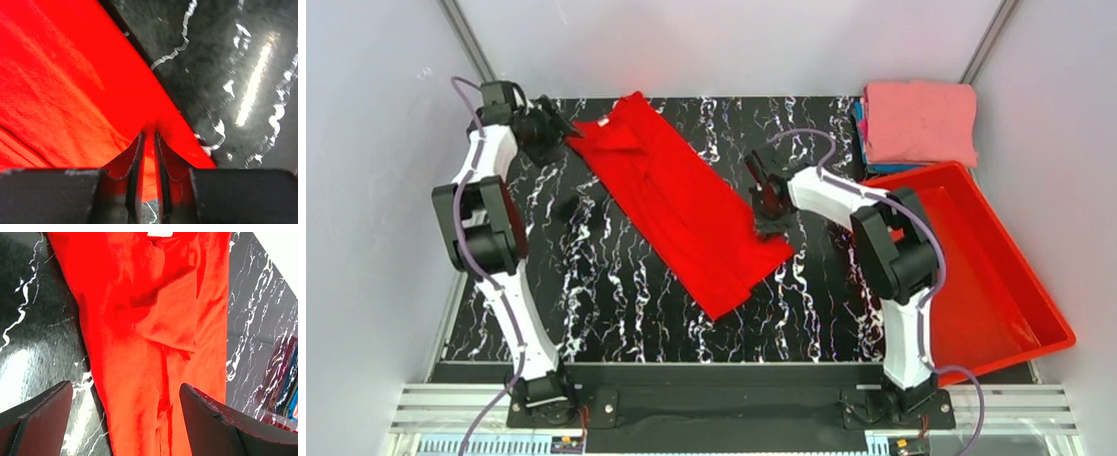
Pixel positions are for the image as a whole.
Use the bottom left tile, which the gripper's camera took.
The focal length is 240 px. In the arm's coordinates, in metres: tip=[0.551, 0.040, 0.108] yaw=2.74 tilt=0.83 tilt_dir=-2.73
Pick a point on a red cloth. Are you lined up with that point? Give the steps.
Red cloth: at (158, 330)
Where the gripper would land, going straight down: (66, 353)
Error right in the picture ~ 0.084 m
Error up in the picture ~ 0.018 m
Picture right, in the arm's axes = (cos(yaw), sin(yaw)) = (cos(2.74), sin(2.74)) = (-0.920, 0.391)
Picture up, in the arm's axes = (-sin(yaw), cos(yaw)) = (-0.391, -0.920)
Move = error right * picture right + error up * picture up = 0.084 * (-0.920, 0.391) + 0.018 * (-0.391, -0.920) = (-0.084, 0.016) m
Goal = tip + move = (0.551, 0.040) + (-0.084, 0.016) = (0.467, 0.056) m
Length of the move = sqrt((-0.084)**2 + 0.016**2) = 0.086 m
Lined up (within 0.02 m)? 0.086 >= 0.02, so no
